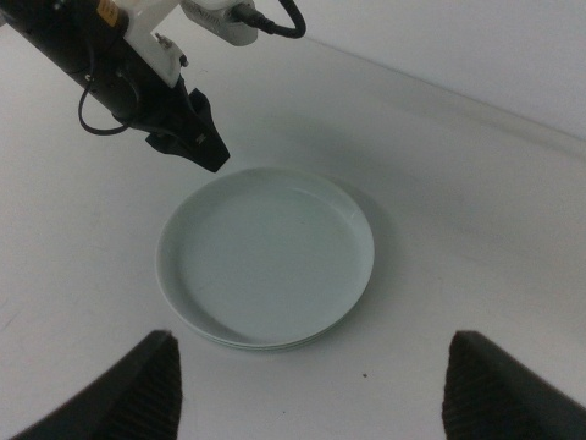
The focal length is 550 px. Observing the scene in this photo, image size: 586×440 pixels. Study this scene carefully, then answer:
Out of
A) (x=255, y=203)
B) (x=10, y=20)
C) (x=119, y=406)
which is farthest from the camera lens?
(x=255, y=203)

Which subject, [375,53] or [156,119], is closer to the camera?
[156,119]

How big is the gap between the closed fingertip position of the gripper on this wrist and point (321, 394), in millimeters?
315

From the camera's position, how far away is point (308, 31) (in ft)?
2.254

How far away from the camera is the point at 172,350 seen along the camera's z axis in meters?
0.108

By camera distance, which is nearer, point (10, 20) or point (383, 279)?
point (10, 20)

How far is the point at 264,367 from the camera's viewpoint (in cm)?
43.2

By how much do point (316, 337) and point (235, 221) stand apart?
0.456ft

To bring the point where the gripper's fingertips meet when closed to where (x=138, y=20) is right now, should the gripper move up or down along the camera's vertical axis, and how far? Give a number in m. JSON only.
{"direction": "up", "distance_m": 0.165}

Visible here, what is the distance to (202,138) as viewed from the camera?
421mm

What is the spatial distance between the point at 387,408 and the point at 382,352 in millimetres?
44

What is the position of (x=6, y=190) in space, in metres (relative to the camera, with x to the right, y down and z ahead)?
(-0.292, -0.031, 0.557)

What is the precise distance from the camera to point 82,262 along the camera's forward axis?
501 millimetres

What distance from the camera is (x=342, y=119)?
60.3 cm

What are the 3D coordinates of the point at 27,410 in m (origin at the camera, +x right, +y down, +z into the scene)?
(-0.203, 0.145, 0.417)

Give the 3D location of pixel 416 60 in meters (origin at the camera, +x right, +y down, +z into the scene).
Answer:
(0.139, -0.180, 0.629)

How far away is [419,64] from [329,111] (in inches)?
4.65

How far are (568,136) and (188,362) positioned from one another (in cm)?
43.7

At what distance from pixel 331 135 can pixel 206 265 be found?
20.4 cm

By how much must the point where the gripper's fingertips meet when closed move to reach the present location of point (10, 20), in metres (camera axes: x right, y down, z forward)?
(-0.165, -0.146, 0.193)

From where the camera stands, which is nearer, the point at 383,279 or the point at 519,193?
the point at 383,279

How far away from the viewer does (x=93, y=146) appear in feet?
1.942

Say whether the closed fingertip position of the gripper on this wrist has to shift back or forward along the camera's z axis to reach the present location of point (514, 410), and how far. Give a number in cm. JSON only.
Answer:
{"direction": "back", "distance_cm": 3.1}

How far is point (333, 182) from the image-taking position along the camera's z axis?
549 millimetres

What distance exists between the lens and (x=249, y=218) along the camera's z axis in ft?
1.701

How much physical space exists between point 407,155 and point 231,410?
30.6 cm

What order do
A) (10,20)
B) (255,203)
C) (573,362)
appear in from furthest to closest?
(255,203) > (573,362) > (10,20)
